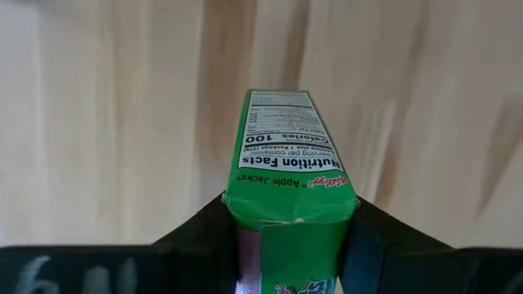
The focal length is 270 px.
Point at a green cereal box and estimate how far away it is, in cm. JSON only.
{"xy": [291, 199], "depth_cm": 7.4}
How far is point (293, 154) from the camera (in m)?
0.089
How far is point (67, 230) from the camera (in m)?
0.259
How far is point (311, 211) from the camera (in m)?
0.071
